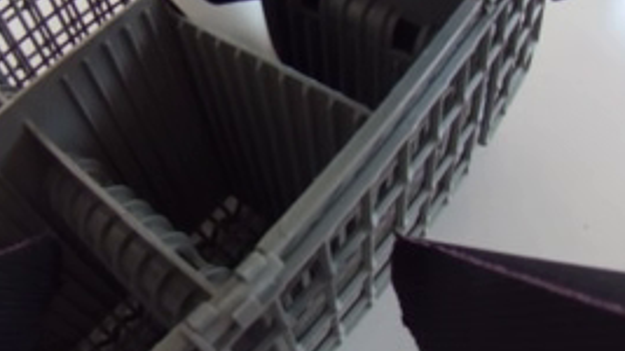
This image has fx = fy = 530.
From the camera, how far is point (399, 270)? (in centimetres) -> 11.3 centimetres
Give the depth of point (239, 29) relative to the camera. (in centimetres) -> 14.9 centimetres
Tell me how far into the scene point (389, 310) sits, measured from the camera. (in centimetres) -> 20.1 centimetres
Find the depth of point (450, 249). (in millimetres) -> 93 millimetres
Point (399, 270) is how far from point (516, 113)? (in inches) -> 6.5 inches
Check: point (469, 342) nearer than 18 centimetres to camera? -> yes
